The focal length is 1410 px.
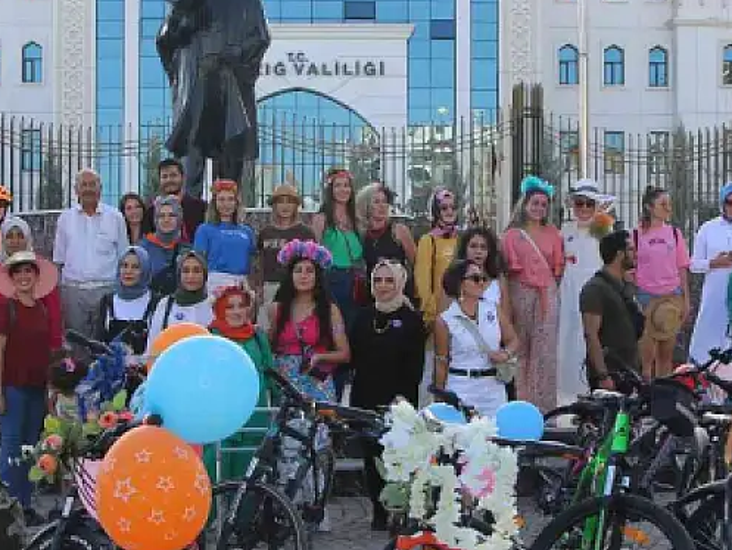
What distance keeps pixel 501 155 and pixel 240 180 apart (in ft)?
26.1

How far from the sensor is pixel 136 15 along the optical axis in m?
54.0

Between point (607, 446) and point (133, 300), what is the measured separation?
445 cm

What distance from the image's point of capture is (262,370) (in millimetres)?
7194

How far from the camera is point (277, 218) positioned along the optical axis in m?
10.8

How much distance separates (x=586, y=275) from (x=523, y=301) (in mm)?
1793

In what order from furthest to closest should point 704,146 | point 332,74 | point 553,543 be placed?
point 332,74, point 704,146, point 553,543

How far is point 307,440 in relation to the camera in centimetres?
666

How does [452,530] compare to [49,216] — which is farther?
[49,216]

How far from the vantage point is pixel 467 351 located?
832 cm

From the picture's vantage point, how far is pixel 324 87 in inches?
2125

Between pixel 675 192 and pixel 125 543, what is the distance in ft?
56.9

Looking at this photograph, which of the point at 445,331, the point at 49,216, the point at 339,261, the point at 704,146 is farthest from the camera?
the point at 704,146

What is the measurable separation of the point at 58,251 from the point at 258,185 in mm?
17862

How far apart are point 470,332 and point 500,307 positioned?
487 millimetres

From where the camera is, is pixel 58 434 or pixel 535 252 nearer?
pixel 58 434

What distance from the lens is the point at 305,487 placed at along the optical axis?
677 cm

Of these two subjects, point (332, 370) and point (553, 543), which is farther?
point (332, 370)

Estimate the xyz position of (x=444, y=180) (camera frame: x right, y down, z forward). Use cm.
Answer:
(142, -171, 2557)

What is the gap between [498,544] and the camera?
166 inches

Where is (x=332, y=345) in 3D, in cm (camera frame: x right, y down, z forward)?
(-21, 43, 857)

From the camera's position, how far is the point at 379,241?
33.7ft

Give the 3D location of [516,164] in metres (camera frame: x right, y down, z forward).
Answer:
(1.88, -1.38, 17.68)
